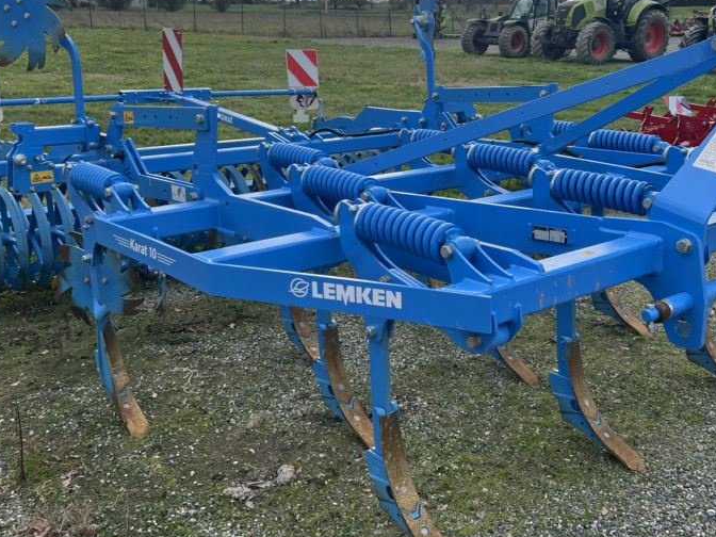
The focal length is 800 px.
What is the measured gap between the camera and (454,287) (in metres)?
2.44

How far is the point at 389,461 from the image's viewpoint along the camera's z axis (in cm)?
287

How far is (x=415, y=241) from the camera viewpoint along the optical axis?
269 cm

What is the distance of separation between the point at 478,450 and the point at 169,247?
1.54 m

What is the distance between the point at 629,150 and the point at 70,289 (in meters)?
3.05

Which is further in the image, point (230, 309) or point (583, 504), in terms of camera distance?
point (230, 309)

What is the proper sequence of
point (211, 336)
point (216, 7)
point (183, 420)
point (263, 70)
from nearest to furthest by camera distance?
point (183, 420)
point (211, 336)
point (263, 70)
point (216, 7)

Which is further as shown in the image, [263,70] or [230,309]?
[263,70]

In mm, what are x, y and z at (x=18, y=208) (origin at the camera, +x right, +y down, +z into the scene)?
(-2001, -360, 4807)

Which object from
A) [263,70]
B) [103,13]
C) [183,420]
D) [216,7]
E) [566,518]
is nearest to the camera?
[566,518]

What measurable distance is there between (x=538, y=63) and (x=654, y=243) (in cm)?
1781

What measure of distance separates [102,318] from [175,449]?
70 cm

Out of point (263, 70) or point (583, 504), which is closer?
point (583, 504)

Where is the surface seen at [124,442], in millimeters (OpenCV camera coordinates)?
(-999, 741, 3535)

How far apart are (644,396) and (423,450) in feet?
3.95

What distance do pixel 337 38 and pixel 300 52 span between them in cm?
2616

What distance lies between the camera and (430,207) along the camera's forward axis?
11.1ft

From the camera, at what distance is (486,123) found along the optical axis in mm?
3601

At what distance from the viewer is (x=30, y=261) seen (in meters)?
4.96

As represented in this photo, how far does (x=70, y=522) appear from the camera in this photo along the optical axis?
298 centimetres

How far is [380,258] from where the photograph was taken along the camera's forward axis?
299 centimetres

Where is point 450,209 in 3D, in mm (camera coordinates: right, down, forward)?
(388, -249, 3356)

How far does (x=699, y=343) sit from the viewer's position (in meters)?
2.83
